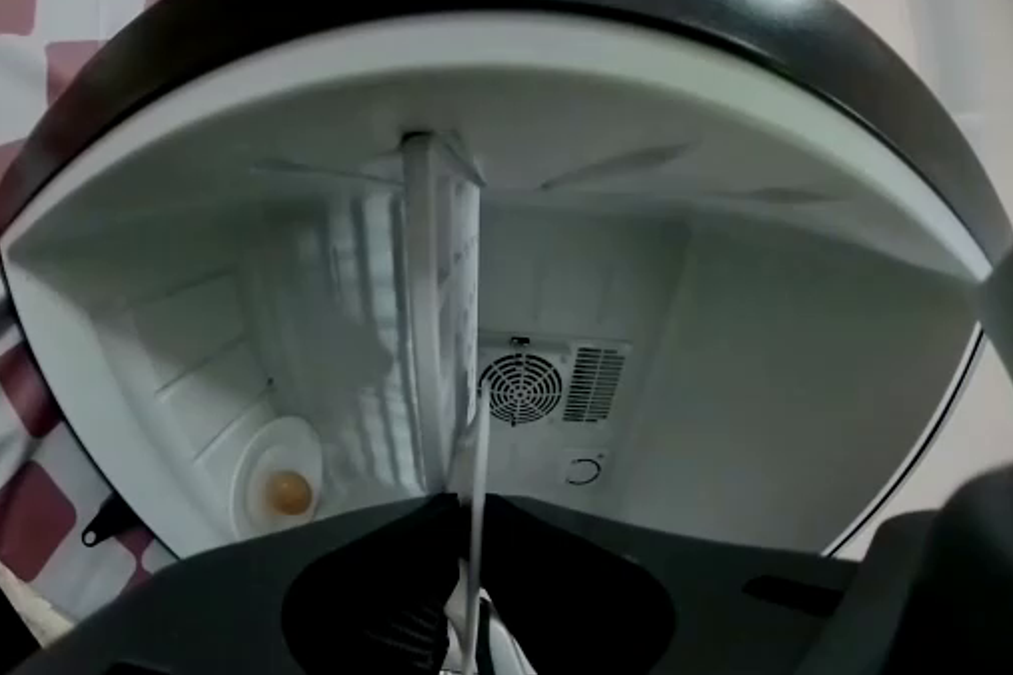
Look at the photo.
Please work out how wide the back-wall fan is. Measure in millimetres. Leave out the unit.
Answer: 68
